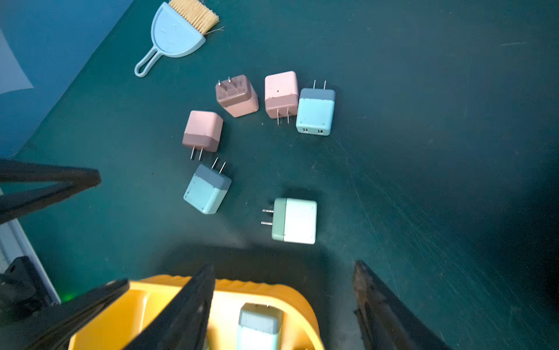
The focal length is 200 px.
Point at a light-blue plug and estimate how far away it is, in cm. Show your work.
Pixel: (315, 113)
Endpoints: (298, 105), (333, 109)
Size in pixels = √((333 − 298)² + (109 − 105)²) = 35 px
Physical size ≈ 4.0 cm
Distance = focal length × physical size / size in pixels = 200 × 4.0 / 35 = 22.9 cm
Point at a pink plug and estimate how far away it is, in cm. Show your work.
Pixel: (282, 89)
Endpoints: (265, 98), (298, 97)
Size in pixels = √((298 − 265)² + (98 − 97)²) = 33 px
Physical size ≈ 4.0 cm
Distance = focal length × physical size / size in pixels = 200 × 4.0 / 33 = 24.2 cm
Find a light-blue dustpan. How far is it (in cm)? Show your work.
Pixel: (177, 39)
Endpoints: (136, 75), (186, 20)
Size in pixels = √((186 − 136)² + (75 − 20)²) = 74 px
Physical size ≈ 12.0 cm
Distance = focal length × physical size / size in pixels = 200 × 12.0 / 74 = 32.4 cm
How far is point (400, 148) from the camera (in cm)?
22.2
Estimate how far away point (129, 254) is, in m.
0.27
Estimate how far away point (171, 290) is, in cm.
17.5
